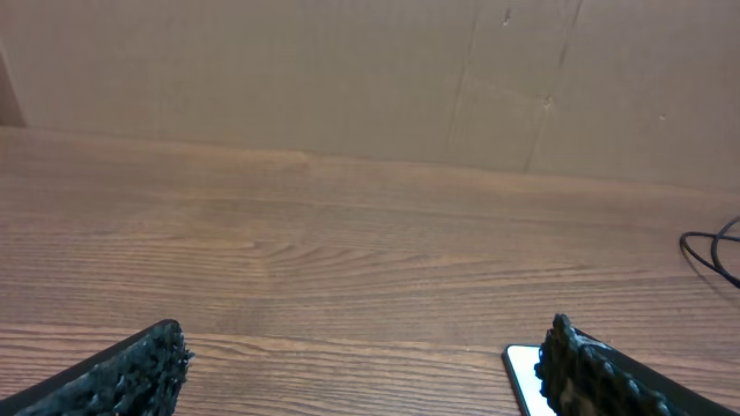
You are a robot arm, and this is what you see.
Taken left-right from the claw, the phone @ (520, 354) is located 0.121 metres right.
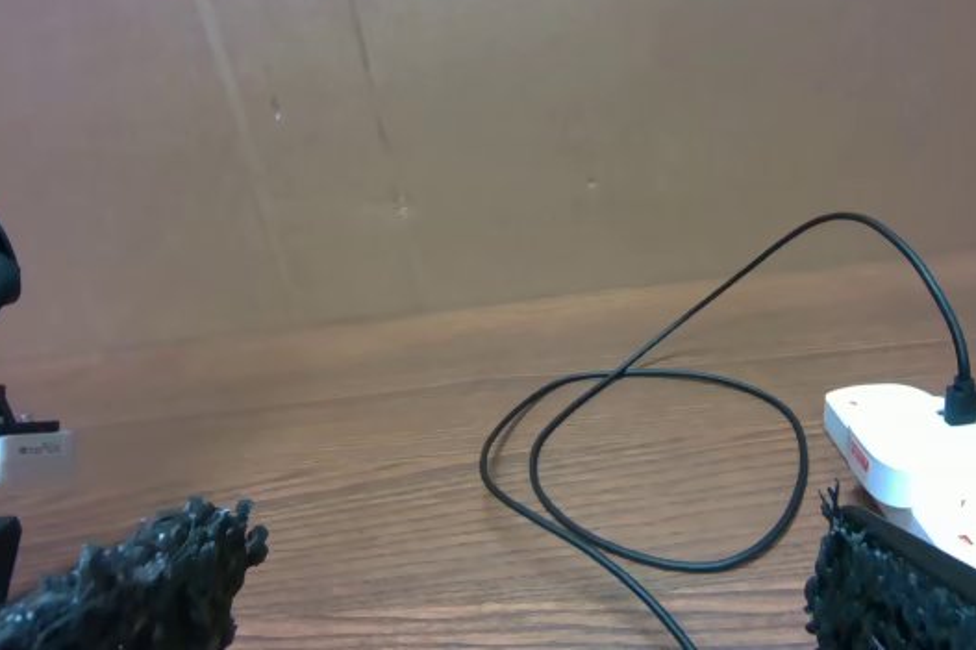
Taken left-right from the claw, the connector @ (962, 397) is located 0.201 metres right.
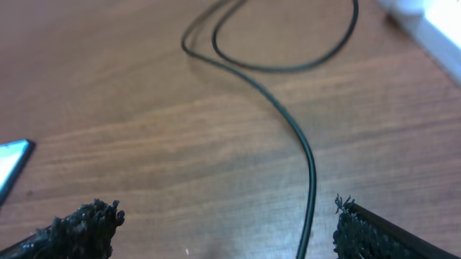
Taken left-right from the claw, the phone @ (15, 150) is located 0.260 metres left.
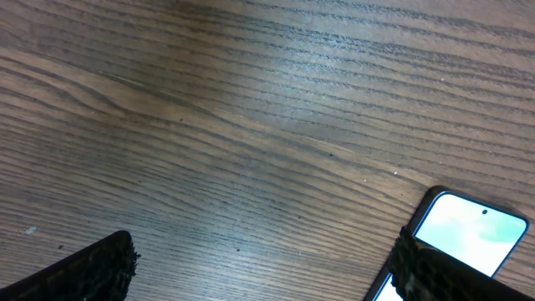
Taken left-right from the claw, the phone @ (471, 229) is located 0.133 metres right.
